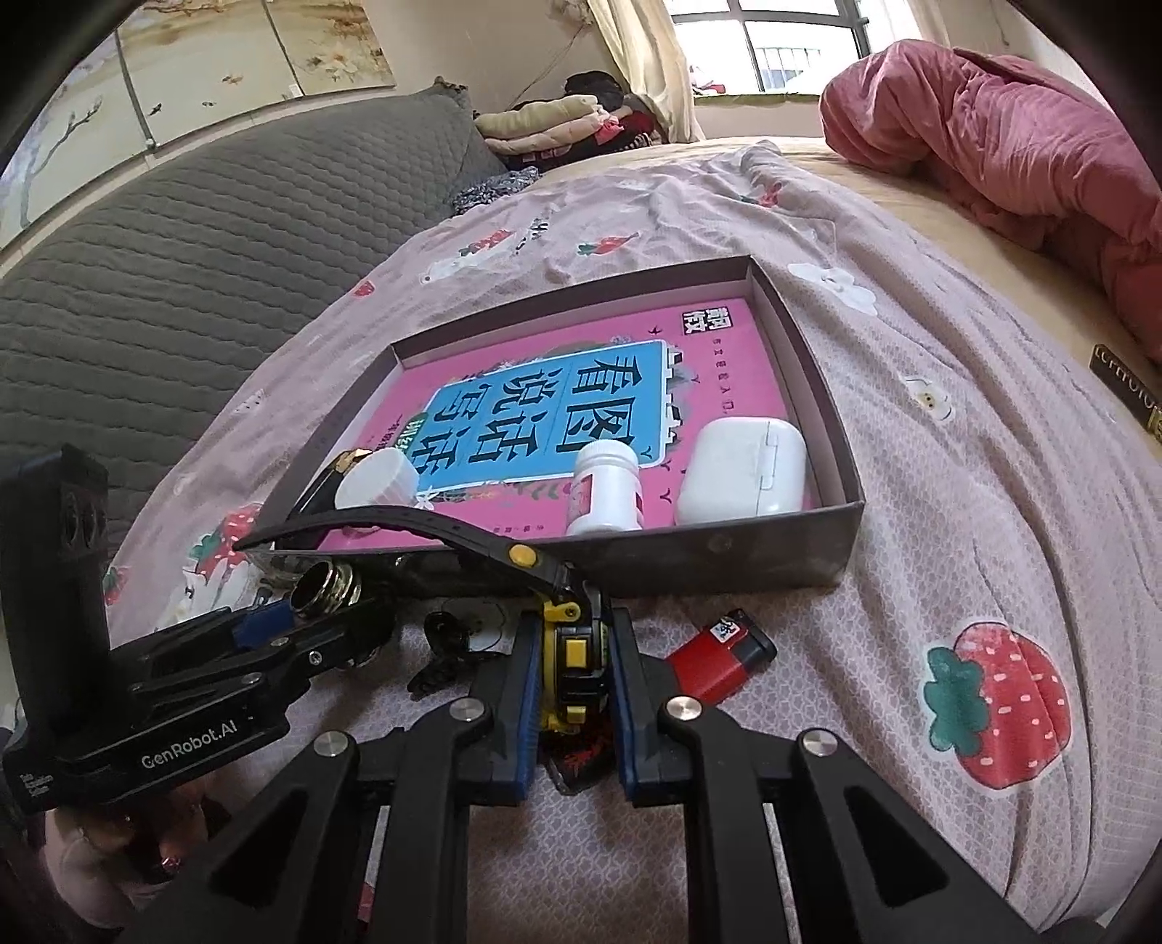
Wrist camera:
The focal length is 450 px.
Can I get the width of the small white bottle in centimetres?

The breadth of the small white bottle is about 2.5 cm.

Estimate, in the real 3D scene, the distance from the jar @ (328, 584) to the white case @ (746, 463). Use centimetres.

Measured in 3D, the distance from the jar to the white case is 16.1 cm.

Which is nearer to us in this shot, the pink book or the red lighter?

Of the pink book and the red lighter, the lower depth value goes to the red lighter.

What's the camera's distance to the jar in centimetres?

By my estimate, the jar is 15.3 cm from the camera.

